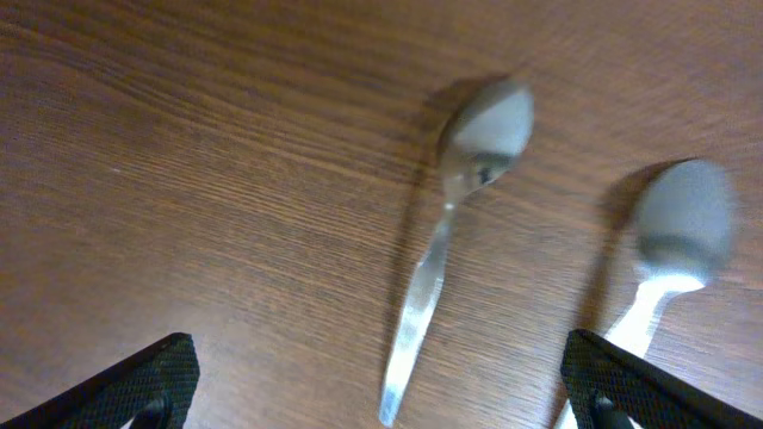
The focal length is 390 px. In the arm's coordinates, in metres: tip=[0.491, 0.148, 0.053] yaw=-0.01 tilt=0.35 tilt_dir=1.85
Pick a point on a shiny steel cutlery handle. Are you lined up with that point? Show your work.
Shiny steel cutlery handle: pixel (422, 296)
Where the gripper would land: (395, 285)
Offset right in the image ≈ 0.010 m
Offset up in the image ≈ -0.004 m
Image right, in the arm's axes = (cos(yaw), sin(yaw)) = (cos(-0.01), sin(-0.01)) = (1.000, -0.010)
Image up, in the arm's axes = (-sin(yaw), cos(yaw)) = (0.010, 1.000)
Move = offset right · image right + offset up · image up = 0.010 · (1.000, -0.010) + (-0.004) · (0.010, 1.000) = (0.010, -0.004) m
Target = tip + move = (0.491, 0.148) + (0.010, -0.004) = (0.501, 0.144) m
Distance to move = √(0.010² + (-0.004)²) = 0.011 m
Lined up (within 0.02 m)? 0.011 < 0.02, so yes
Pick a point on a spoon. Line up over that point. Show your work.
Spoon: pixel (684, 210)
Where the gripper would land: (395, 285)
Offset right in the image ≈ 0.097 m
Offset up in the image ≈ 0.032 m
Image right, in the arm's axes = (cos(yaw), sin(yaw)) = (cos(-0.01), sin(-0.01)) = (1.000, -0.010)
Image up, in the arm's axes = (-sin(yaw), cos(yaw)) = (0.010, 1.000)
Move = offset right · image right + offset up · image up = 0.097 · (1.000, -0.010) + 0.032 · (0.010, 1.000) = (0.097, 0.031) m
Target = tip + move = (0.491, 0.148) + (0.097, 0.031) = (0.588, 0.179) m
Distance to move = √(0.097² + 0.031²) = 0.102 m
Lined up before the move (within 0.02 m)? 0.102 ≥ 0.02, so no
